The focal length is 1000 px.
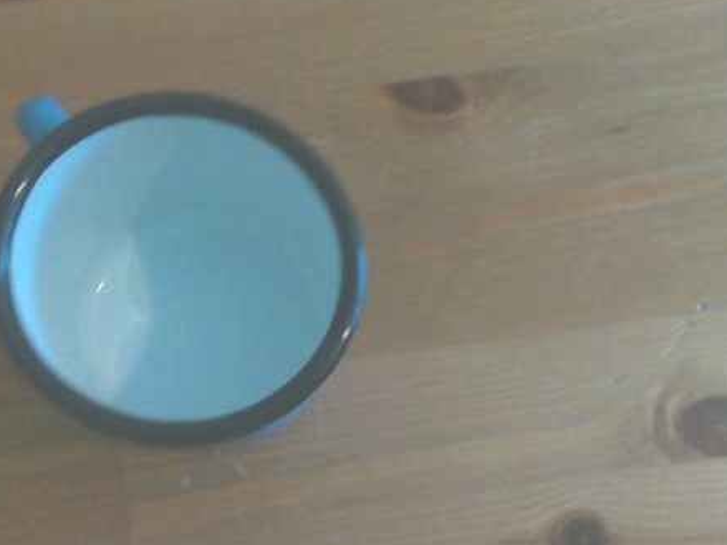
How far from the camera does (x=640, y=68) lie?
1.137 feet

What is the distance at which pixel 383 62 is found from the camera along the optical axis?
1.120 feet

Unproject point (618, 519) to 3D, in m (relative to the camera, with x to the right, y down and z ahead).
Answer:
(0.078, 0.075, 0.308)

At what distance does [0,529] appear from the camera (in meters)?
0.295

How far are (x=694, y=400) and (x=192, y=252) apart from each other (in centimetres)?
16.3

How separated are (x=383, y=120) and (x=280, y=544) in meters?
0.142

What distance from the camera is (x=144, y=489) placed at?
0.301 metres

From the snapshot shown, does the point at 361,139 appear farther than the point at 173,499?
Yes

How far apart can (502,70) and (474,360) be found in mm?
100

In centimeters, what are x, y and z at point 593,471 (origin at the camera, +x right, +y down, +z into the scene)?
(7.1, 6.1, 31.1)

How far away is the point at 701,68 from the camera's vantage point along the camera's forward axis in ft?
1.142

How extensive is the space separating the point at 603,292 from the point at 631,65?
0.080 m

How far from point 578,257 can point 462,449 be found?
7.4 cm

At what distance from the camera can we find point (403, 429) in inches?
12.23

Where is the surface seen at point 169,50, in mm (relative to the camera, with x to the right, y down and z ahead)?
(-65, -75, 338)

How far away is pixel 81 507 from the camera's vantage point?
0.299 m

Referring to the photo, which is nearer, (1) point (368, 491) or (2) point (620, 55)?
(1) point (368, 491)

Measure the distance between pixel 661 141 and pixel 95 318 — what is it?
0.193 meters

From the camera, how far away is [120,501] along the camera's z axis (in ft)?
0.983

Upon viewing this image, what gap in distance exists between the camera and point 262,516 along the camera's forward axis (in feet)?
0.989

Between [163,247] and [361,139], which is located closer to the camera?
[163,247]
